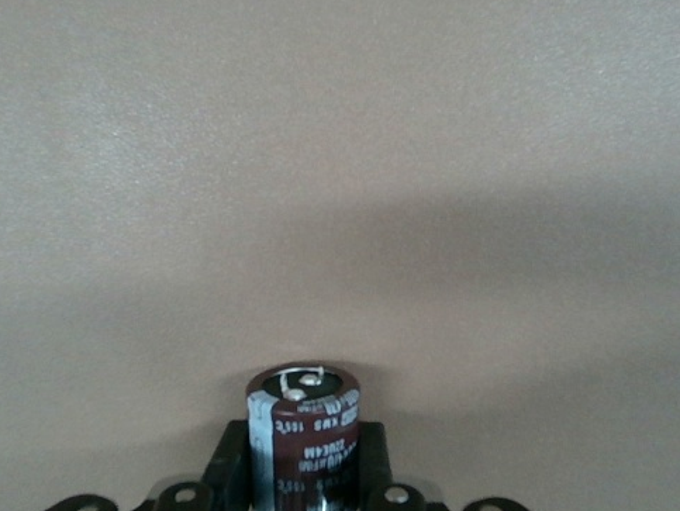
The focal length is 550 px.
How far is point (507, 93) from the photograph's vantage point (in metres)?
0.156

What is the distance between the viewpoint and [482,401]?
0.166m

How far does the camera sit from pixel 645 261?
6.36 inches

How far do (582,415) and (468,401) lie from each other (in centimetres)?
3.6

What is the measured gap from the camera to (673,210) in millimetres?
160

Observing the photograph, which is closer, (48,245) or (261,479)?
(261,479)

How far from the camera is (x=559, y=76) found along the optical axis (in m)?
0.156

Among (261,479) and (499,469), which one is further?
(499,469)

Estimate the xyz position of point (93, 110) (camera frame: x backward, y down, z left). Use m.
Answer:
(-0.156, -0.041, 0.070)

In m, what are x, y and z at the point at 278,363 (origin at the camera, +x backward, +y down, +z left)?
(-0.164, 0.033, 0.019)

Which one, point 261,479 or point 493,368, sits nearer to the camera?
point 261,479

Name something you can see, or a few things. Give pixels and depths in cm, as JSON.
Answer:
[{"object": "electrolytic capacitor", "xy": [304, 463], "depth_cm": 13.4}]

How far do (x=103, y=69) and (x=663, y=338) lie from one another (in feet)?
0.601

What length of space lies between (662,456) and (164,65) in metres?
0.191

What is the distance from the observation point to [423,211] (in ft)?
0.523

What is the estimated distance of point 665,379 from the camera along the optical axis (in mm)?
166

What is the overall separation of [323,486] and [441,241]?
0.075 m

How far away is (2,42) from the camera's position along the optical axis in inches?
6.06
